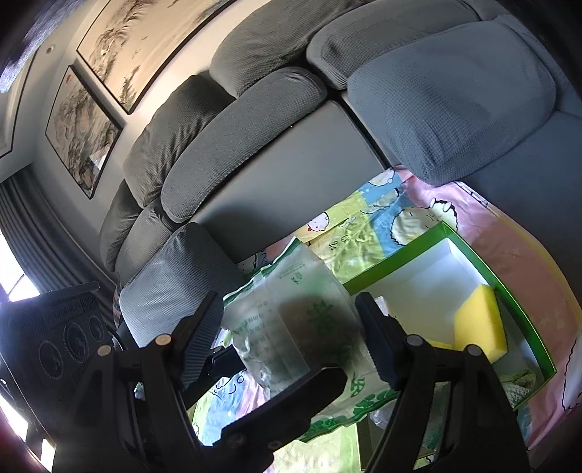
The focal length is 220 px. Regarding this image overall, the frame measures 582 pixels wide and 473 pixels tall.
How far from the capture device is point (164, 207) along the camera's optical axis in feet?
2.466

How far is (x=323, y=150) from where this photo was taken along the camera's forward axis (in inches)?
24.28

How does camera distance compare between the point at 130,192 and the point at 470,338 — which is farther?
the point at 130,192

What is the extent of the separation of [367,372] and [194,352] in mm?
83

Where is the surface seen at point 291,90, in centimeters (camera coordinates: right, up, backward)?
(0.0, 40.6, -52.2)

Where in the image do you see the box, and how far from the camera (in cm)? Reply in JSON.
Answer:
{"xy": [469, 251], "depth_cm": 21.4}

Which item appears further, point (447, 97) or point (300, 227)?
point (300, 227)

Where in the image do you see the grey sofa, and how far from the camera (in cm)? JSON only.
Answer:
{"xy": [276, 153], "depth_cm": 64.9}

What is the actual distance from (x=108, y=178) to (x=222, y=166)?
902mm

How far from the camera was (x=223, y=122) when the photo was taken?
604 millimetres

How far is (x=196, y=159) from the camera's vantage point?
0.661 m

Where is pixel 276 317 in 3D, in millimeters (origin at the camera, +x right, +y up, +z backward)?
(-7, -39, -104)

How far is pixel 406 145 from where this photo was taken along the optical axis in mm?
403

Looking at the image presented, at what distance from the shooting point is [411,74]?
1.091 feet

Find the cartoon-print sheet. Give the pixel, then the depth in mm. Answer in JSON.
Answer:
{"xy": [360, 222], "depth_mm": 566}

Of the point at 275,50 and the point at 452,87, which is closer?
the point at 452,87

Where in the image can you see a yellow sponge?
[480,320]

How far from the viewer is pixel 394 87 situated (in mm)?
360

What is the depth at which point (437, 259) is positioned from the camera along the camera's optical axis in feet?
0.996

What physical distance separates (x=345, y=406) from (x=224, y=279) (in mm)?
630
